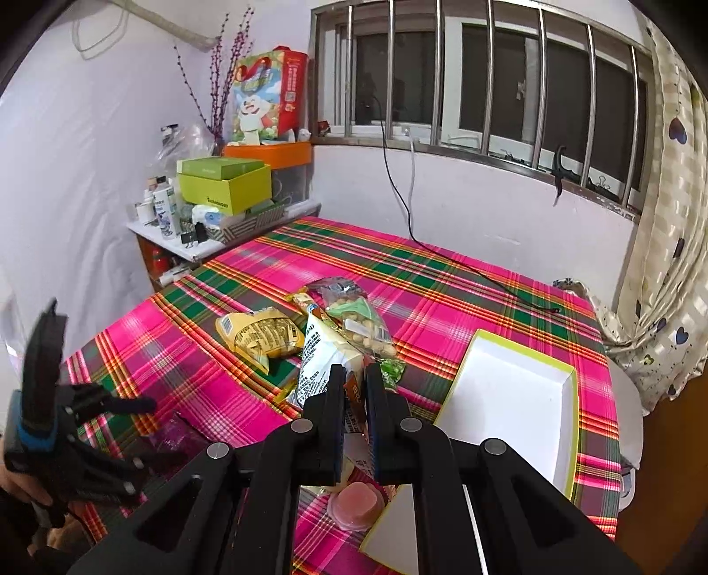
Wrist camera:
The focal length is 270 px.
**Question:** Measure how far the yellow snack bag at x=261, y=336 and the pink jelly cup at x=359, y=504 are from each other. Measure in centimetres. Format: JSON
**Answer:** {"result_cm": 19.0}

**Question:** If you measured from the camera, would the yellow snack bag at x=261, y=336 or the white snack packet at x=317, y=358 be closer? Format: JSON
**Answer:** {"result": "white snack packet"}

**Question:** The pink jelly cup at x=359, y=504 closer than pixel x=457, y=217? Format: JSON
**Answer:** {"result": true}

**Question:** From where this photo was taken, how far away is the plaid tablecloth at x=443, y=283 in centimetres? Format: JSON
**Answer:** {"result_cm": 46.2}

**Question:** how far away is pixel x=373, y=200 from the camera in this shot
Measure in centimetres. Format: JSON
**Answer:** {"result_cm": 79.6}

